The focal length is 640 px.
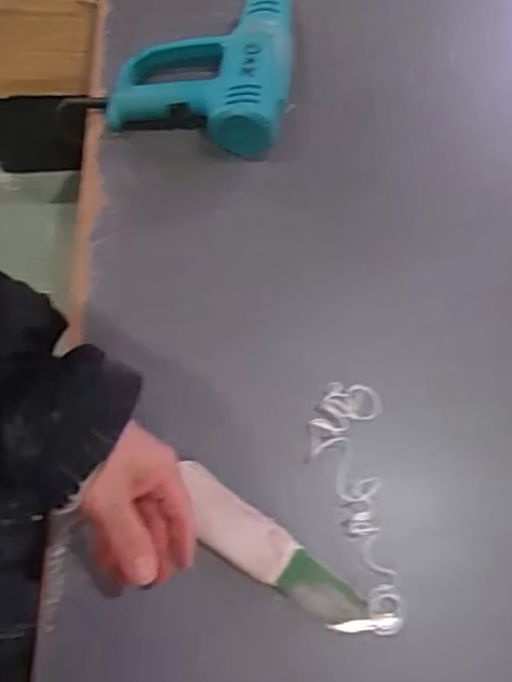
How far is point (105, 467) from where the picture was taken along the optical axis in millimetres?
424

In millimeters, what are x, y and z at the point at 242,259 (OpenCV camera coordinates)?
(-14, -88, 663)

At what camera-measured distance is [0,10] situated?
99.7 centimetres

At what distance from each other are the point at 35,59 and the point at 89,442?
2.821 feet

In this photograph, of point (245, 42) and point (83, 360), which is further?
point (245, 42)

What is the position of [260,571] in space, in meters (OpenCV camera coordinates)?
(0.005, 0.179, 0.563)

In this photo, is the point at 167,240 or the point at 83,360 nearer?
the point at 83,360

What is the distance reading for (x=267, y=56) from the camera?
63.3cm

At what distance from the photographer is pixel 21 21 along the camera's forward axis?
100.5cm

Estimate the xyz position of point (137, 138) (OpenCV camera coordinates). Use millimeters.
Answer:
(-132, -226, 686)

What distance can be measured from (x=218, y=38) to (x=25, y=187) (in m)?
0.949

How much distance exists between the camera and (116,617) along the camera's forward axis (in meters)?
0.589

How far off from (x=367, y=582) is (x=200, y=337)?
0.261 m

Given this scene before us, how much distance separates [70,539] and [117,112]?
16.53 inches

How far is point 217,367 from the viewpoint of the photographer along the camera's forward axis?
0.646m

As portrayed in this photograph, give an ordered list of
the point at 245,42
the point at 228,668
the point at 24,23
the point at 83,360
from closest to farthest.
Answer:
the point at 83,360 < the point at 228,668 < the point at 245,42 < the point at 24,23

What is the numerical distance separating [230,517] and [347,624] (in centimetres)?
12.4

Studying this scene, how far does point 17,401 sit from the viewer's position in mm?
404

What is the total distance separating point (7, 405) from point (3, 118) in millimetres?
1132

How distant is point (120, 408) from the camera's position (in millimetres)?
432

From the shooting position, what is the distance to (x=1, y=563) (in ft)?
1.717

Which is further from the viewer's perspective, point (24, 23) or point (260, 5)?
point (24, 23)

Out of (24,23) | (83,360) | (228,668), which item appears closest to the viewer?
(83,360)
